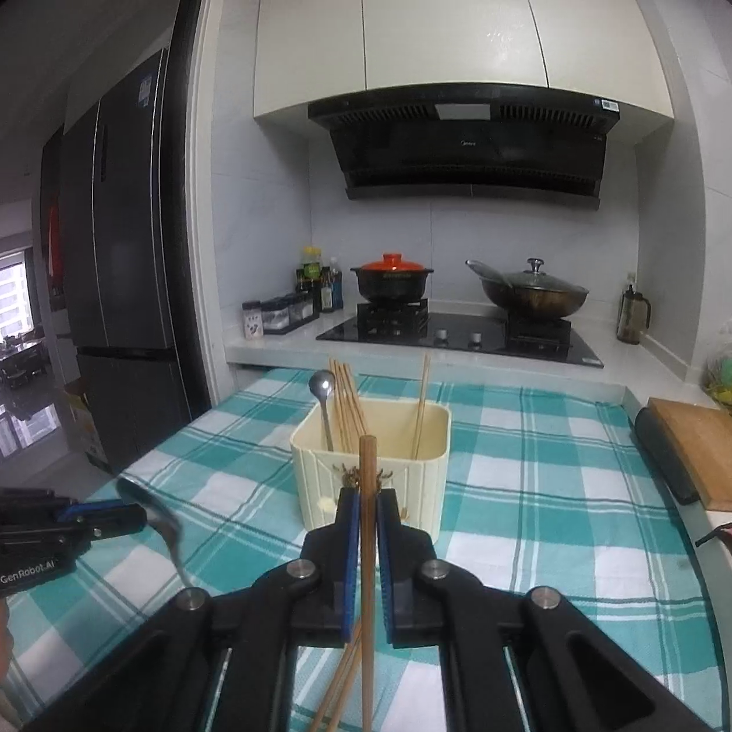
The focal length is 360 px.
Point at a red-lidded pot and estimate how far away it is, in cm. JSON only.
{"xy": [389, 279], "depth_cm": 95.3}
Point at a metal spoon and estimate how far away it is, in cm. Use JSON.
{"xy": [321, 385], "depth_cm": 44.0}
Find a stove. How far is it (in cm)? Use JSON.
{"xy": [412, 324], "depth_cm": 99.3}
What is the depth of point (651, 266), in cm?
80.8
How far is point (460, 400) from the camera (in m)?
0.698
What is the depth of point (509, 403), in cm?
67.5
